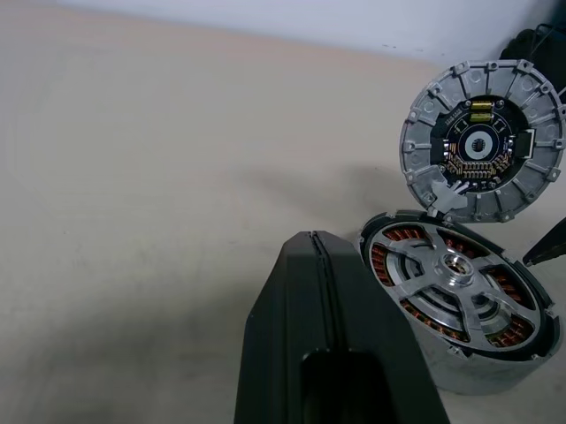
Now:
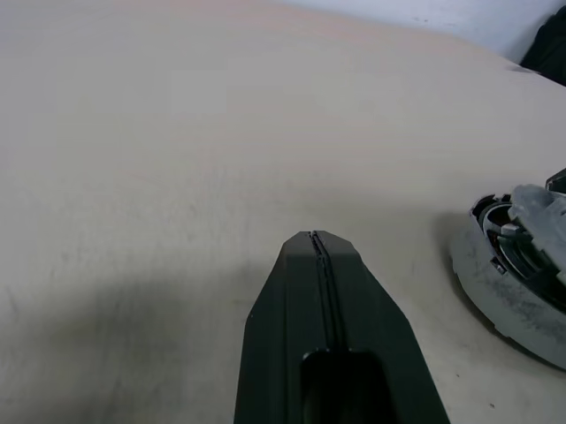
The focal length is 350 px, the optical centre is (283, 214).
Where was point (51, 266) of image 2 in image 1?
out of view
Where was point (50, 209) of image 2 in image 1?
[4, 260]
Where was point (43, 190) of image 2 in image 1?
out of view
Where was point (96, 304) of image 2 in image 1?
[44, 361]
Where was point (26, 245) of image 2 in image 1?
out of view
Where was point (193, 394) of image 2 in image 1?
out of view
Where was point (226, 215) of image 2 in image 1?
[187, 257]
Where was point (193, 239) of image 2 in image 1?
[151, 285]
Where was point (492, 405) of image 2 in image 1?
out of view
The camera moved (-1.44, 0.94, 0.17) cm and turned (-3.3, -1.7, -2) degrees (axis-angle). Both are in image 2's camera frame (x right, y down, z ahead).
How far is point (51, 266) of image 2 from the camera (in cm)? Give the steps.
Same point in image 1: out of view, so can't triangulate
Depth by eye: about 13.0 cm
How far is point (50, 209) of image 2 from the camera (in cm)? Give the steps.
Same point in image 1: (4, 260)
Lens distortion: too large to triangulate
Depth by eye: about 15.1 cm
